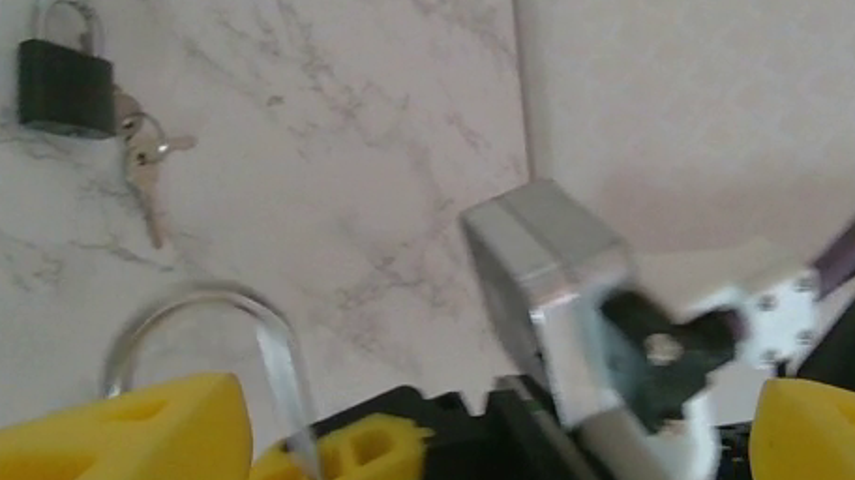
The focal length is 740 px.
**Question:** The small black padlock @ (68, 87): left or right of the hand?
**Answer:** left

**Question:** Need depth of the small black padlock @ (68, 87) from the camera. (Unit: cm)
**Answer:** 24.3

